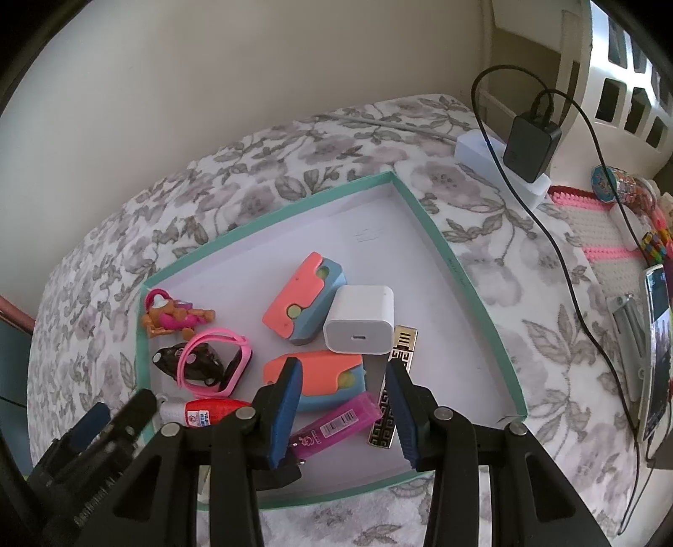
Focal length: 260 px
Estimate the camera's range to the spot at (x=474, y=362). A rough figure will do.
6 in
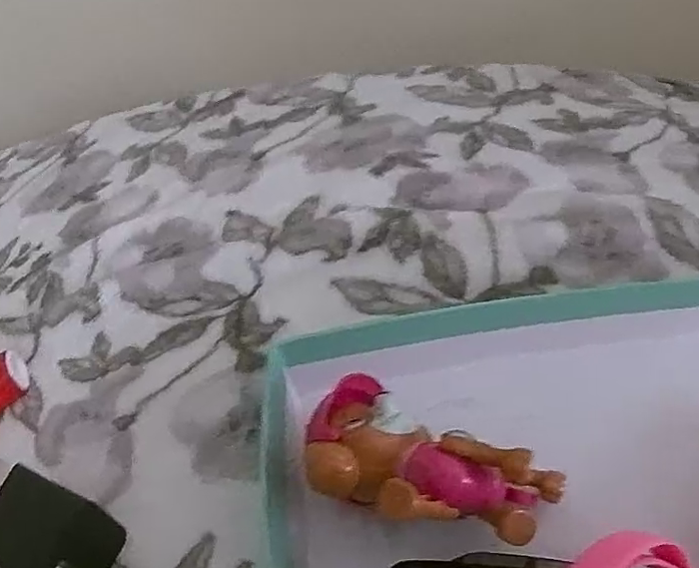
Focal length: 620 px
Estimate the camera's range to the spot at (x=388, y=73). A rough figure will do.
17 in
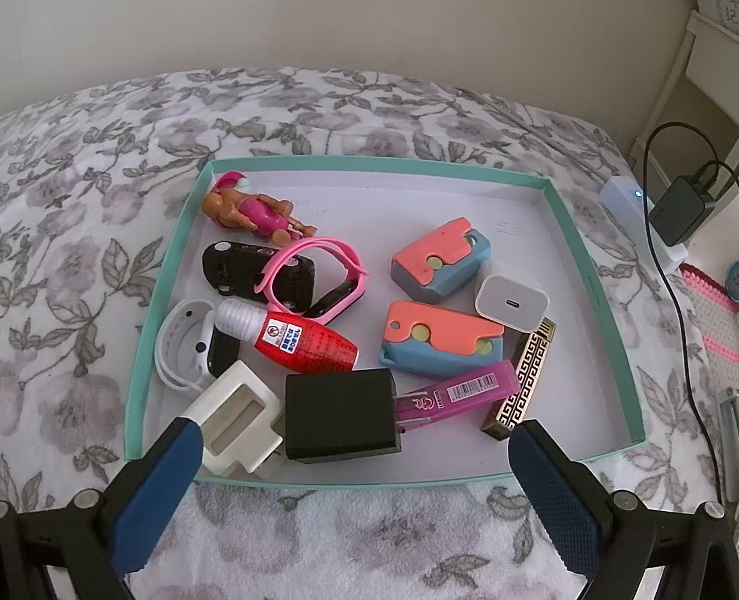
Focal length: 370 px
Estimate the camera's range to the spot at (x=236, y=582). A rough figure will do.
5 in
